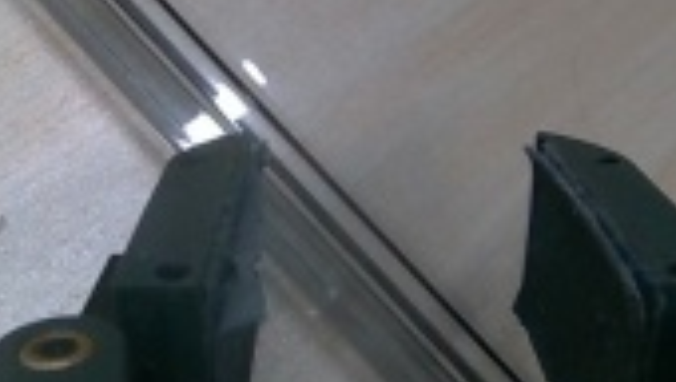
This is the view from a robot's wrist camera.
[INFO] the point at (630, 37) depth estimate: 5.8in
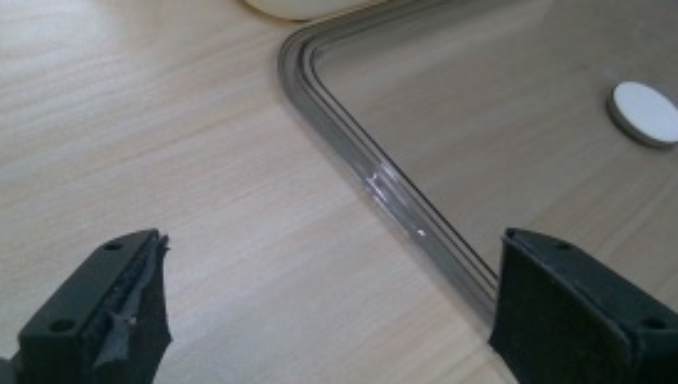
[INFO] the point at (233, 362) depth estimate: 5.4in
